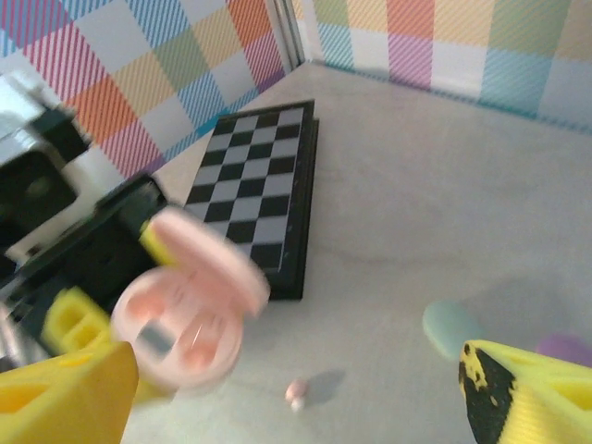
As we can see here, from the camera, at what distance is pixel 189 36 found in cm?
67.1

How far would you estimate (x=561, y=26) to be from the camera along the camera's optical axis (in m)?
0.446

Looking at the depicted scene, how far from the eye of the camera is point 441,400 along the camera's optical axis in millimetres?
326

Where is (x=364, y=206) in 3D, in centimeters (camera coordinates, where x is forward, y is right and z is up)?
(49.5, 10.0, 2.2)

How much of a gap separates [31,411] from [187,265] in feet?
0.313

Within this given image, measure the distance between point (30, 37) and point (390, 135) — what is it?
552 millimetres

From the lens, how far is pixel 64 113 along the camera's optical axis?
150mm

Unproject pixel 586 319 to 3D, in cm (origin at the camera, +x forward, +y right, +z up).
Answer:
(33.8, 27.7, -9.0)

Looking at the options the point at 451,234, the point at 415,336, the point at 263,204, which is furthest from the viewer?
the point at 263,204

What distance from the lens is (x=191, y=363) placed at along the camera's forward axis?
5.37 inches

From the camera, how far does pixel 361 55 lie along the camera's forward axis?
2.314ft

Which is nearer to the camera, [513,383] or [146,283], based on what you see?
[513,383]

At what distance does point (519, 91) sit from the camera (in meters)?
0.529

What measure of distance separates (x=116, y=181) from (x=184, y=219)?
2.079 feet

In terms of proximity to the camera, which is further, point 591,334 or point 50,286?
point 591,334

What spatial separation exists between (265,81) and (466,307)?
2.173ft

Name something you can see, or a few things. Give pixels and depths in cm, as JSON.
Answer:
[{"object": "open case", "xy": [190, 319], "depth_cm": 14.7}, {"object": "earbud", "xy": [296, 393], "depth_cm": 35.0}]

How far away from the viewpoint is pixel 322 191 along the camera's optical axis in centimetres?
53.2
